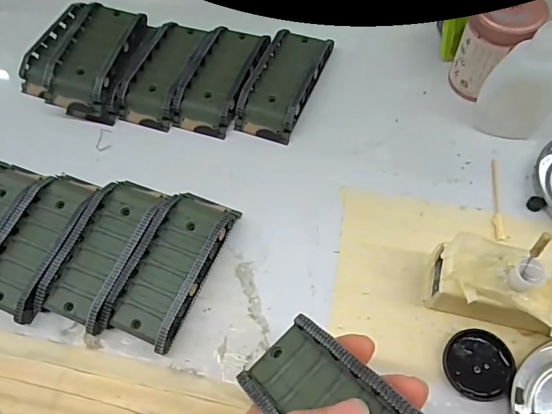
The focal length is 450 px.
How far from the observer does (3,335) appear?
0.276 metres

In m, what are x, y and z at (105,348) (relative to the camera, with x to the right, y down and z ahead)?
(-0.101, 0.084, 0.266)

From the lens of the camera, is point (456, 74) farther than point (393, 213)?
Yes

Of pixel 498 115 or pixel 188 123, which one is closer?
pixel 498 115

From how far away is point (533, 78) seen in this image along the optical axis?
0.862 feet

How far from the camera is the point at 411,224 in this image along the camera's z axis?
283mm

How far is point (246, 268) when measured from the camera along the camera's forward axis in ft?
0.922

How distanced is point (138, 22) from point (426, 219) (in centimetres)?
26.9

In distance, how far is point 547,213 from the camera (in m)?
0.276

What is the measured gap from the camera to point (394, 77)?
0.338 m

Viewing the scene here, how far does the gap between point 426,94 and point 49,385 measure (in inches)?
12.24

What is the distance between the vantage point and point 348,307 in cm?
26.2

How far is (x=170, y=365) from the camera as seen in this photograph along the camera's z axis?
257 millimetres

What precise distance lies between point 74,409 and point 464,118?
308 millimetres

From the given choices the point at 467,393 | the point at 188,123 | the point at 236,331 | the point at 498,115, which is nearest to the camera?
the point at 467,393

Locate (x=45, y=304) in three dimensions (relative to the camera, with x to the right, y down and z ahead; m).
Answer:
(-0.138, 0.058, 0.270)

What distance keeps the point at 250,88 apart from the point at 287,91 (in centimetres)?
2.7

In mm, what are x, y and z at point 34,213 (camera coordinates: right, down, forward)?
(-159, 5, 298)

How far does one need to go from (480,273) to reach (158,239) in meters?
0.187

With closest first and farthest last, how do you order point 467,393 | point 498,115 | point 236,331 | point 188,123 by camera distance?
point 467,393 < point 236,331 < point 498,115 < point 188,123

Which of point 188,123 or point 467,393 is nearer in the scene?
point 467,393

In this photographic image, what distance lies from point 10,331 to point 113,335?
6.4 centimetres

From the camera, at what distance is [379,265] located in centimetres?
27.2
